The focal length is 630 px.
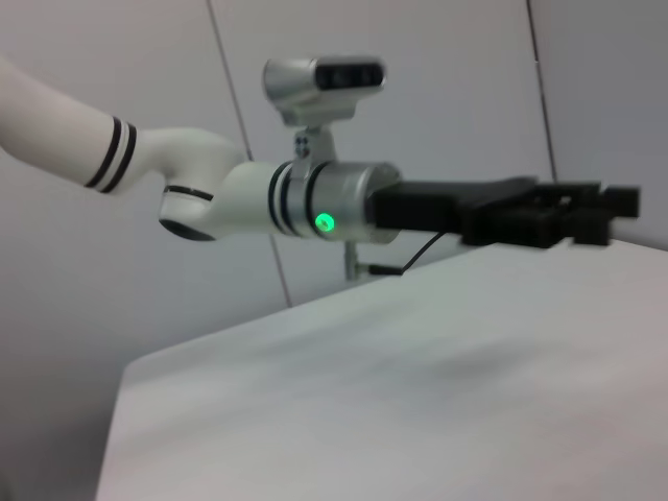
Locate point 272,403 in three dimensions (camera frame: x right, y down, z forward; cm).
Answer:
(-6.1, 13.6, 56.9)

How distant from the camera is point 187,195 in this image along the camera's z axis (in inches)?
20.93

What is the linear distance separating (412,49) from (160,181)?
1.205ft

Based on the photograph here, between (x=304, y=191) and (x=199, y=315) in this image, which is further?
(x=199, y=315)

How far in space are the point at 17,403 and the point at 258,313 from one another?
0.316 metres

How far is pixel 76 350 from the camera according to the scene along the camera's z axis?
0.800 metres

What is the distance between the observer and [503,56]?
859 mm

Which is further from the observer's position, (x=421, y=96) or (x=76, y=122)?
(x=421, y=96)

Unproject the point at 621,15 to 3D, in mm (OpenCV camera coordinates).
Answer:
(309, -261, 703)

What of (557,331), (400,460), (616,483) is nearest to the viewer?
(616,483)

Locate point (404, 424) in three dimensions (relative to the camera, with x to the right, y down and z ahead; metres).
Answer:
(0.048, 0.131, 0.482)

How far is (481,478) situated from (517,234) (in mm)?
155

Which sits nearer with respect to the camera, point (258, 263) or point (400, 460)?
point (400, 460)

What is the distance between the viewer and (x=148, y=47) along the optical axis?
76.1 cm

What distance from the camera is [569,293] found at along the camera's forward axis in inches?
25.83

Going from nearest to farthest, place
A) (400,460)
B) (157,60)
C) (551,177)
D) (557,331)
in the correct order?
(400,460)
(557,331)
(157,60)
(551,177)

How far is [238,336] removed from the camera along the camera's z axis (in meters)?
0.773

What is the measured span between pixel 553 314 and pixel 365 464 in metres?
0.271

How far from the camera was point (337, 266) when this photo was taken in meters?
0.862

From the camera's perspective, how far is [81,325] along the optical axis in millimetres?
796

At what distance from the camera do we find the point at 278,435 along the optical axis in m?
0.510

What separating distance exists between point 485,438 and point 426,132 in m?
0.512

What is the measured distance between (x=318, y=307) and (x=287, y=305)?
0.059m
